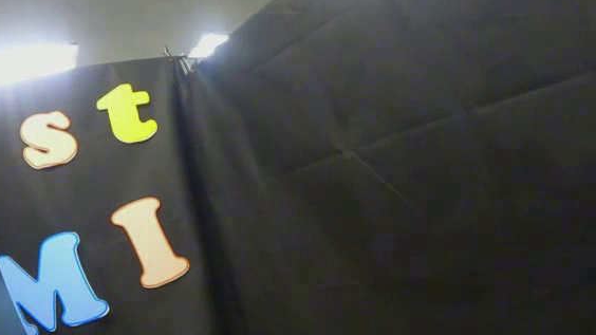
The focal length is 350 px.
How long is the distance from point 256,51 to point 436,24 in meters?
0.589

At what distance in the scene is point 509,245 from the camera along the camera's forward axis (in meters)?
0.534

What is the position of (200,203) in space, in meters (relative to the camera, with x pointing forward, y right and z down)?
(1.079, -0.324, 0.133)

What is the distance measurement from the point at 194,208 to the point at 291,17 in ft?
2.468

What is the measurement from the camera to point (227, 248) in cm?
102.1

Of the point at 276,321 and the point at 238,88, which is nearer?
the point at 276,321

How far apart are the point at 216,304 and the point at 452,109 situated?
2.896 feet

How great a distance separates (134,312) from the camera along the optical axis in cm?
78.7

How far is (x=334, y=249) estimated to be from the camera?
2.673 ft

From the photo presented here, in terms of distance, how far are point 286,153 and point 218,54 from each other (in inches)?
22.31

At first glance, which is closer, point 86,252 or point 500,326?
point 500,326

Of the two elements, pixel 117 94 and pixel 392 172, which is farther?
pixel 117 94

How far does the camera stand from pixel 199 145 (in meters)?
1.161

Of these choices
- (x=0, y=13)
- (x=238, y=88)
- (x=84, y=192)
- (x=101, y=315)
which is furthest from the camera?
(x=0, y=13)

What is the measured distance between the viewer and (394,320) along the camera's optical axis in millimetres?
683

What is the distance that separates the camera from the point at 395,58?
698 mm

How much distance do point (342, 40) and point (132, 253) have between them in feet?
2.916

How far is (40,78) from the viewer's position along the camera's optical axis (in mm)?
979

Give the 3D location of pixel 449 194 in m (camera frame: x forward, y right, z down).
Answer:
(0.624, 0.305, 0.050)

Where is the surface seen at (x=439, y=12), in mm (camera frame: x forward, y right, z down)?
(612, 321, -385)

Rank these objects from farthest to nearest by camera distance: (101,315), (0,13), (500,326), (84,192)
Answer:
1. (0,13)
2. (84,192)
3. (101,315)
4. (500,326)

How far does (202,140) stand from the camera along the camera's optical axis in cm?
116.0

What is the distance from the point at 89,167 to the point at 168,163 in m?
0.276
